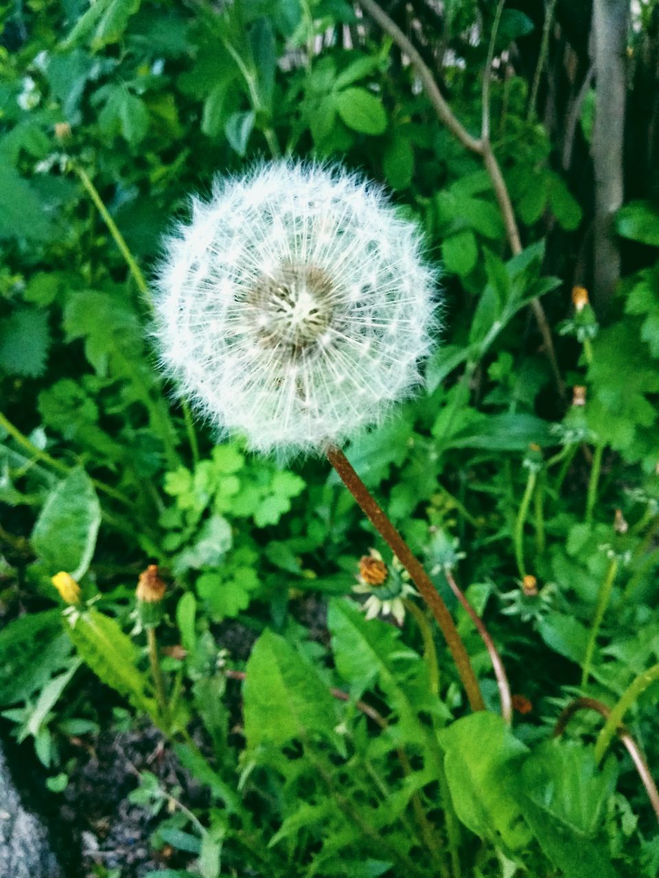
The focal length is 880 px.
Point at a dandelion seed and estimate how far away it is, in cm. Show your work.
Pixel: (296, 306)
Edge pixels: (278, 453), (312, 163)
Apparent span = √((312 - 278)² + (453 - 163)²) = 292 px
Real span ≈ 5.0 cm
Depth = focal length × real span / apparent span = 880 × 5.0 / 292 = 15.1 cm
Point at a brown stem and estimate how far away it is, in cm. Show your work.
Pixel: (413, 573)
Edge pixels: (336, 448), (483, 709)
Apparent span = √((483 - 336)² + (709 - 448)²) = 300 px
Real span ≈ 5.1 cm
Depth = focal length × real span / apparent span = 880 × 5.1 / 300 = 15.0 cm
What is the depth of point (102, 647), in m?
0.18
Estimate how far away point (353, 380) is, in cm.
14.5
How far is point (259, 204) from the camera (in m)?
0.15
